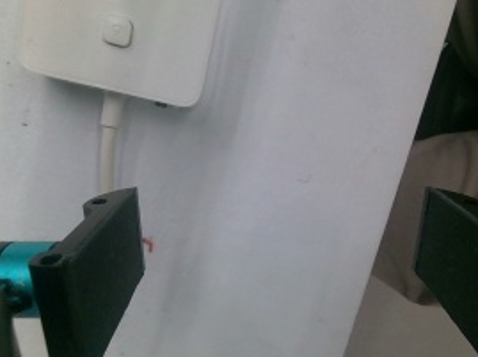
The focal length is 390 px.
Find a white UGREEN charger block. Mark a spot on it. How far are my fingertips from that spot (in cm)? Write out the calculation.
Where the fingertips would meet: at (278, 233), depth ≈ 11.4 cm
White UGREEN charger block: at (123, 43), depth ≈ 17.7 cm
Ahead = object depth − fingertip depth = 17.7 − 11.4 = 6.3 cm
Right of the fingertips ≈ -6.6 cm
Down from the fingertips ≈ -8.3 cm
Total distance = √(ahead² + right² + down²) = √(6.3² + (-6.6)² + (-8.3)²) = 12.3 cm
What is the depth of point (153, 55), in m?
0.18
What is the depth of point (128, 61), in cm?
18.0
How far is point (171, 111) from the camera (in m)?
0.22
